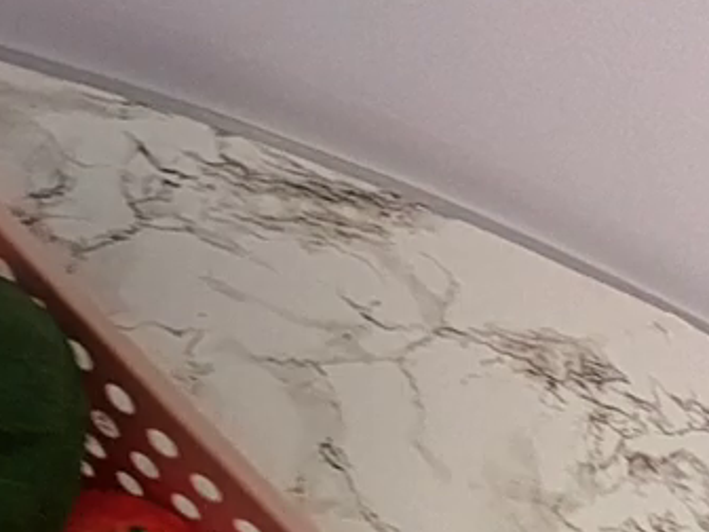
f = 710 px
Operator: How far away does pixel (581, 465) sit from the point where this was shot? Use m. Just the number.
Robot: 0.328
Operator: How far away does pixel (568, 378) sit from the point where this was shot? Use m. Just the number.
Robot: 0.356
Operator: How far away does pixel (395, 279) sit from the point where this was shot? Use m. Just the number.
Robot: 0.332
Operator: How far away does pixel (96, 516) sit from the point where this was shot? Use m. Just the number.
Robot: 0.150
